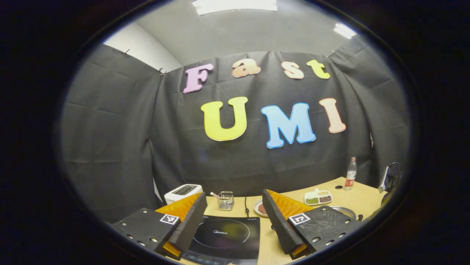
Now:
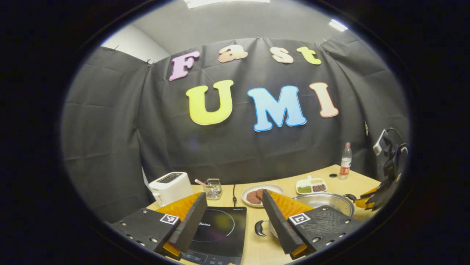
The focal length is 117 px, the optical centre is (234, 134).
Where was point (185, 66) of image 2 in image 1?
[199, 79]
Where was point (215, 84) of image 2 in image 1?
[230, 101]
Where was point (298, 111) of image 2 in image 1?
[308, 128]
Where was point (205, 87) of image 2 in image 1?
[220, 103]
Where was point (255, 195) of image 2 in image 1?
hidden
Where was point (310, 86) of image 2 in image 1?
[320, 102]
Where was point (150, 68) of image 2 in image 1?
[163, 77]
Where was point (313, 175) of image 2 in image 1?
[320, 188]
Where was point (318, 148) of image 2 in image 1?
[325, 163]
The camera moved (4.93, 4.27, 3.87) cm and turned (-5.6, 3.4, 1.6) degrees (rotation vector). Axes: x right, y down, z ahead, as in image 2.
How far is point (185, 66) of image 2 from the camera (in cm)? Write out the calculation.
In image 1: (199, 79)
Lens distortion: too large to triangulate
Depth by eye ≈ 85.6 cm
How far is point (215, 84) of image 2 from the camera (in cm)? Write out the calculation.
In image 1: (230, 101)
Lens distortion: too large to triangulate
Depth by eye ≈ 79.3 cm
